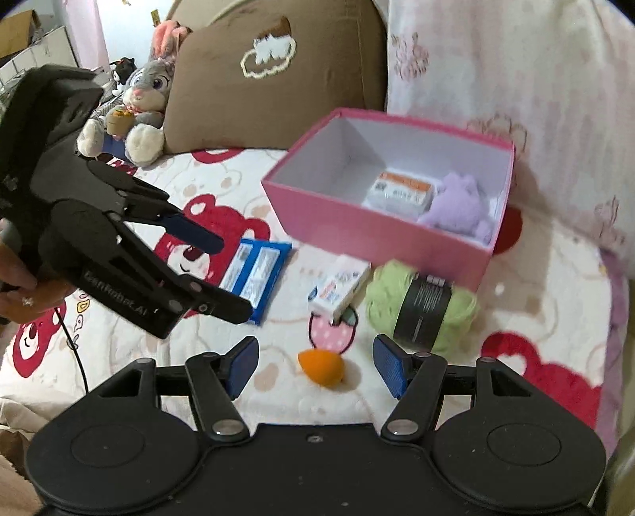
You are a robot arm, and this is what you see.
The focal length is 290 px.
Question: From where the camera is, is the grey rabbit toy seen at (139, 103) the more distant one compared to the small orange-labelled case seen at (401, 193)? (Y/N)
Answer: Y

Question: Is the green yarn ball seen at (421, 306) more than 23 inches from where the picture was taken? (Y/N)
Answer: N

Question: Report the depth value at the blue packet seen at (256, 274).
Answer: 15.6 inches

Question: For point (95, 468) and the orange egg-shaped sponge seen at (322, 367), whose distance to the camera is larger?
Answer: The orange egg-shaped sponge seen at (322, 367)

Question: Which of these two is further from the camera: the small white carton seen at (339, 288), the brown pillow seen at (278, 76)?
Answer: The brown pillow

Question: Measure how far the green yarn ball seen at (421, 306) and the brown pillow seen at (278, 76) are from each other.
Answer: 18.1 inches

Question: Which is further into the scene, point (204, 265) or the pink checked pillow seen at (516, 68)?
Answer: Point (204, 265)

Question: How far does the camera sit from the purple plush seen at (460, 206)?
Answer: 14.0 inches

